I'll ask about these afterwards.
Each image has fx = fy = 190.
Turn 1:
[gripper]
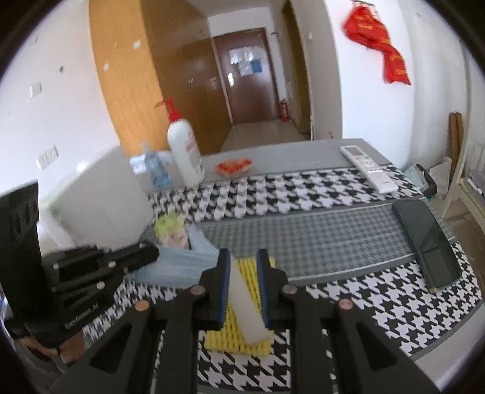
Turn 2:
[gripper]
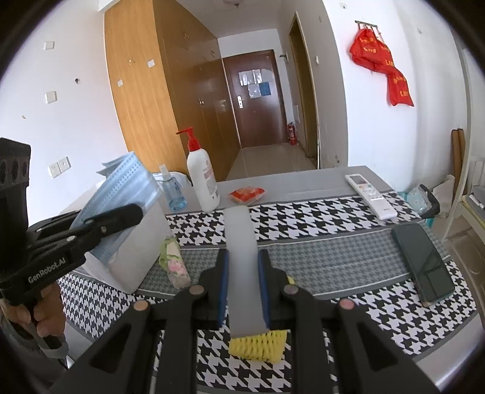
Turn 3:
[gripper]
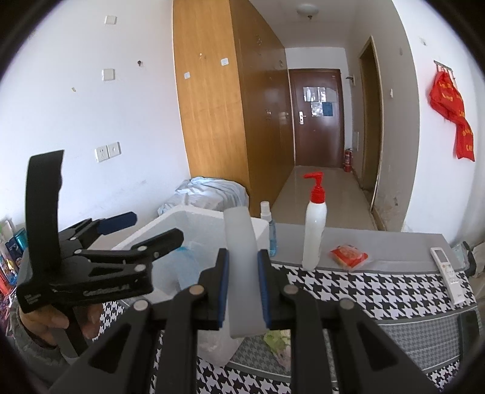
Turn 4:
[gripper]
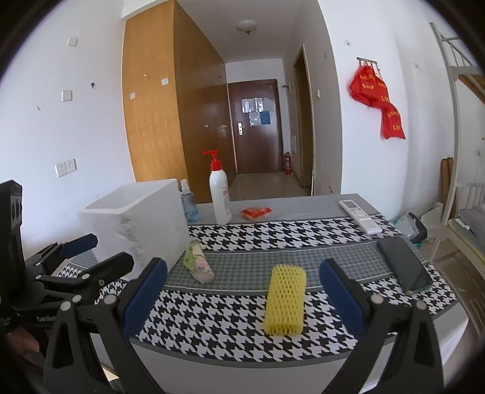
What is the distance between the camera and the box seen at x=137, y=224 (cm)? 25.7 cm
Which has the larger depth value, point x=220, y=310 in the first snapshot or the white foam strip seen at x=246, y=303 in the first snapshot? The white foam strip seen at x=246, y=303 in the first snapshot
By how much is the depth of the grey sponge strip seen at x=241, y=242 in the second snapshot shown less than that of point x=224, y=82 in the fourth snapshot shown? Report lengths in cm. 293.8 cm
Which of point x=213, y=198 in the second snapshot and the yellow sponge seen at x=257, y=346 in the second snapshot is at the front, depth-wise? The yellow sponge seen at x=257, y=346 in the second snapshot
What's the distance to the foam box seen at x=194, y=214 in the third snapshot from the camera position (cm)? 29.6 cm
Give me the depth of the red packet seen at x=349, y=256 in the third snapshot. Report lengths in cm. 33.9 cm
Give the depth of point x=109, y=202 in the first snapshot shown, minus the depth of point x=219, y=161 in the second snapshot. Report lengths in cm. -213.0 cm
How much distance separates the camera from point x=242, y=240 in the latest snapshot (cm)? 42.6 cm
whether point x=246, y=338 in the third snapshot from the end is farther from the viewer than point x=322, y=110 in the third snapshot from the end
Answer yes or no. No
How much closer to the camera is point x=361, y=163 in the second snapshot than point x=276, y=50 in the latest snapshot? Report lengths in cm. 132.0 cm
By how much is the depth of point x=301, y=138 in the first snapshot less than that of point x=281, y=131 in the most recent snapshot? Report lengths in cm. 112.5 cm
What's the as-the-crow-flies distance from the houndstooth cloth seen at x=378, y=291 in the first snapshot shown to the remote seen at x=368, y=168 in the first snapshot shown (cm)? 24.1 cm
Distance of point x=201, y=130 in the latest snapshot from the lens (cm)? 187.7 cm
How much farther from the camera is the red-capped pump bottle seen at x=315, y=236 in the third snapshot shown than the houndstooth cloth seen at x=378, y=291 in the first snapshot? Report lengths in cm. 16.7 cm
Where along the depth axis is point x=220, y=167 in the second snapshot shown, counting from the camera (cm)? 237.1 cm
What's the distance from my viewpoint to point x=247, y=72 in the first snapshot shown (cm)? 290.5 cm
